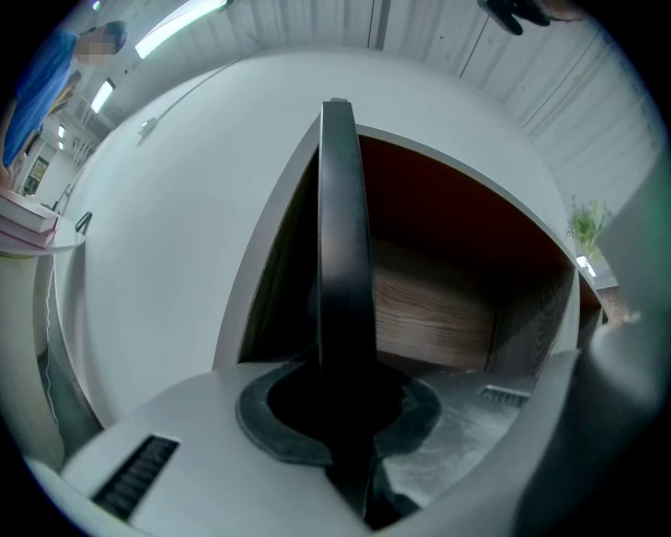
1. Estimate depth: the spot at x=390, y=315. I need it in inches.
7.4 inches
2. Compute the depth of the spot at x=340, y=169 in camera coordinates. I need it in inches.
2.9 inches
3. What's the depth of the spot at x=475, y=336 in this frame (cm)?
18.1 centimetres
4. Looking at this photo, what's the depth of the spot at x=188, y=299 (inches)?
7.4 inches
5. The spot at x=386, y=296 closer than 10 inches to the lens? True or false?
True
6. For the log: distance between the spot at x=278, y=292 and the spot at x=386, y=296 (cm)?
14.3 centimetres
